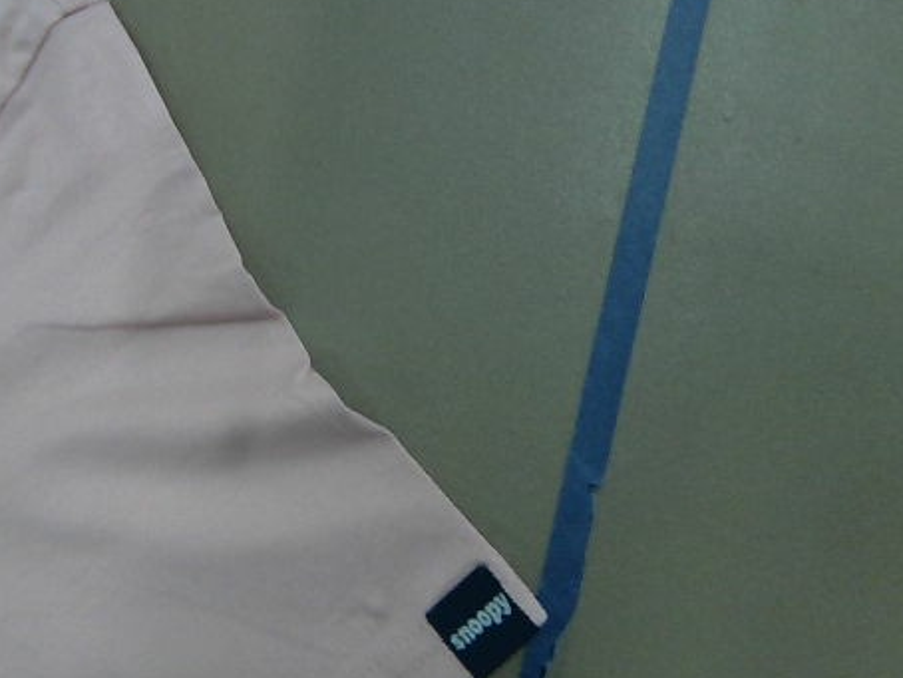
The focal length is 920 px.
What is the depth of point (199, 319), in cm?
25.3
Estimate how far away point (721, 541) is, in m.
0.229
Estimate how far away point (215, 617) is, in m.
0.237
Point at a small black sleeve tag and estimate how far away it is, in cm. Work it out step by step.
Position in the image: (478, 623)
Edge pixels: (452, 589), (508, 657)
Size in pixels = sqrt((508 - 452)^2 + (657 - 589)^2) = 88 px
Physical size ≈ 2.1 cm
Distance = focal length * physical size / size in pixels = 920 * 2.1 / 88 = 22.0 cm
